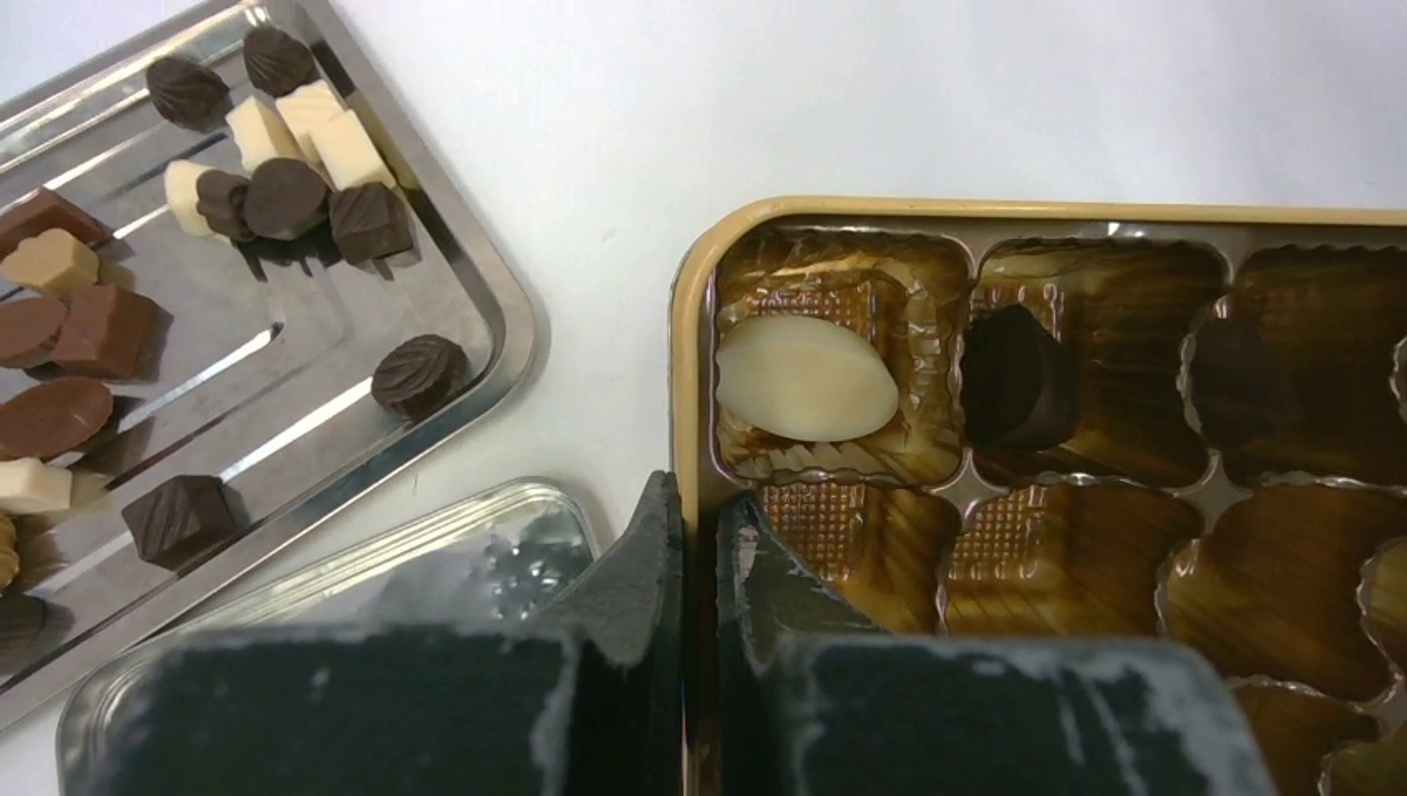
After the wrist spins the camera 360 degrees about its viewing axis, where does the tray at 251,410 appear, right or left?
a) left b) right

a)

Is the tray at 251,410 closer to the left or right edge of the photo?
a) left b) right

a)

